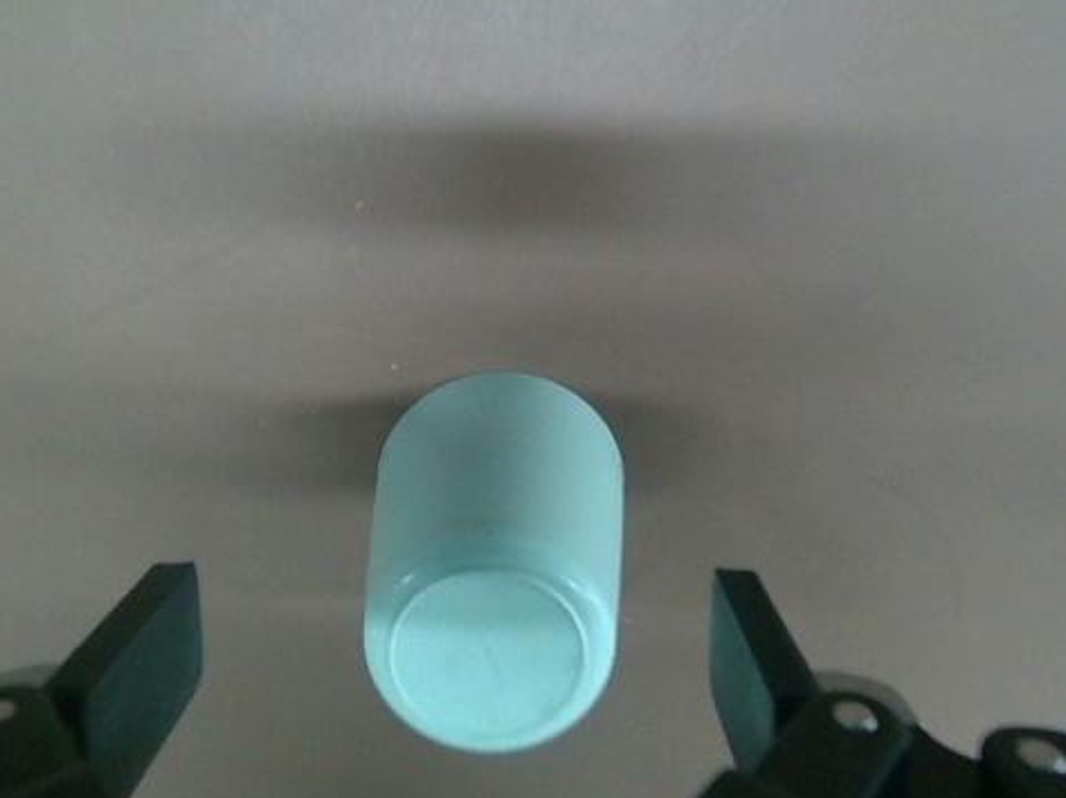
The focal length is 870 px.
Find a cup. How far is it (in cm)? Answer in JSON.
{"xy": [493, 567], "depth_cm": 17.9}
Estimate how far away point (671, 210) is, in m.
0.249
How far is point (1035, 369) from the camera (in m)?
0.260
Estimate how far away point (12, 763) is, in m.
0.097
